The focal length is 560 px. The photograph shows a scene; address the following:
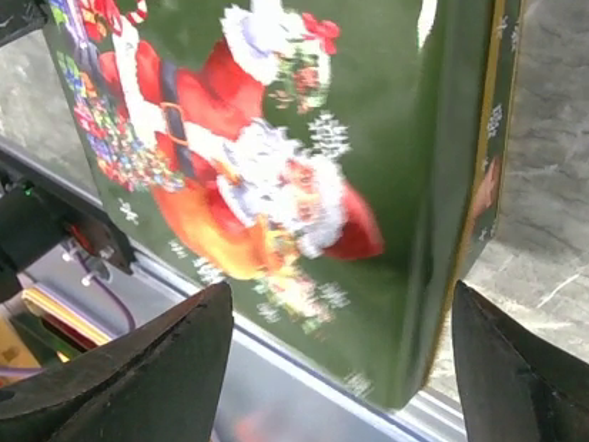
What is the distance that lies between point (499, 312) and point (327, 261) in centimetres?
5.3

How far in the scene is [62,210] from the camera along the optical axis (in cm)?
52.2

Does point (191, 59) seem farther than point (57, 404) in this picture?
Yes

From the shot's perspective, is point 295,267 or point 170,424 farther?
point 295,267

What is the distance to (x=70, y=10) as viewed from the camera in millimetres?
186

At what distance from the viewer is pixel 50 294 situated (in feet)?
2.520

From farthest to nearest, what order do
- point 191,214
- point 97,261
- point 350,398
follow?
point 97,261, point 350,398, point 191,214

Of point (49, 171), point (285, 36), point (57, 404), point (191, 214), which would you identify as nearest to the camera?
point (57, 404)

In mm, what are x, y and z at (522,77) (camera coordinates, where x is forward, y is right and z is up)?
(171, 72, 46)

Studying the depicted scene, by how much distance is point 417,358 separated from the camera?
6.15 inches

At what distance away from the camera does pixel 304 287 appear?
170 mm

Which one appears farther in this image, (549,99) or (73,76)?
(73,76)

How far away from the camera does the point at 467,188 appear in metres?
0.130

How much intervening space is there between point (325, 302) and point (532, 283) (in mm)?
108

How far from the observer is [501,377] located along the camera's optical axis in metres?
0.090

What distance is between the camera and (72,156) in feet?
1.506

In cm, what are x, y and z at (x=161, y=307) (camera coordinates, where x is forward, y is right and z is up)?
(55.8, -12.7, -8.4)

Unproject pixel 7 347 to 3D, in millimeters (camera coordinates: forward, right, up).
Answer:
(855, -412, -183)

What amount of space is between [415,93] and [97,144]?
15.9cm

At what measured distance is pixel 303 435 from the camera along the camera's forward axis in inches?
22.10

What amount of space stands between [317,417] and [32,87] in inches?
13.58

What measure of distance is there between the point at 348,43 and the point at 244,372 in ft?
1.529
